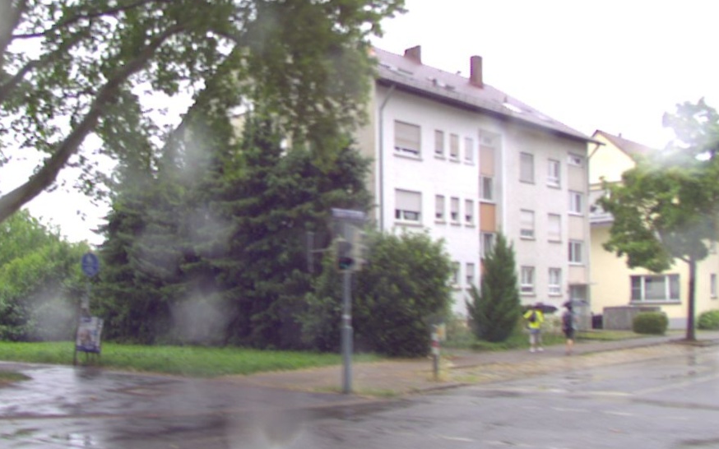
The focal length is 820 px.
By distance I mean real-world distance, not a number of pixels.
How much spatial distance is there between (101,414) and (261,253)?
1759 cm

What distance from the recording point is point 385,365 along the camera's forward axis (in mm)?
22850

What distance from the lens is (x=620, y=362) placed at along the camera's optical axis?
27190 millimetres

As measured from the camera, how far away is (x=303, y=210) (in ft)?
94.4

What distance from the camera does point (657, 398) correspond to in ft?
51.3

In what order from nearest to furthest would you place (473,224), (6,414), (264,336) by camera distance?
(6,414) → (264,336) → (473,224)

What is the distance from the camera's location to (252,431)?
1045 cm

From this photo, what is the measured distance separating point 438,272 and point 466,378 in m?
6.35

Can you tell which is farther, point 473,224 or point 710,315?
point 710,315

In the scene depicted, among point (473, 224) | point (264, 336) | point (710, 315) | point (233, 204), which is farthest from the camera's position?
point (710, 315)

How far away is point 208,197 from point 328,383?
1598 cm

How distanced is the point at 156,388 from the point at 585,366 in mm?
14018

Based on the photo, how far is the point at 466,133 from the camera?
3927 cm

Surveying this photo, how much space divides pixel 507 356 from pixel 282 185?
9.35 meters

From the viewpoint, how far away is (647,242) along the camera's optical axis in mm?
35996

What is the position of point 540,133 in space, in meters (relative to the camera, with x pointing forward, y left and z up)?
(45.03, -8.94, 4.40)

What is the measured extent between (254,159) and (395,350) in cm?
931

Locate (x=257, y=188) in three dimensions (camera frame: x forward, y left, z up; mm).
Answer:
(31481, 3940, 1334)

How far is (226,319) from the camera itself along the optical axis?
98.0 feet

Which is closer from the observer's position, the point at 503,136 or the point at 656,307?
the point at 503,136

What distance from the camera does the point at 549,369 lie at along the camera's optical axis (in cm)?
2367

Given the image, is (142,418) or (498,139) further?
(498,139)

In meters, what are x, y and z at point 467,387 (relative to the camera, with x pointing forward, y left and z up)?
(18.13, -2.25, -3.42)
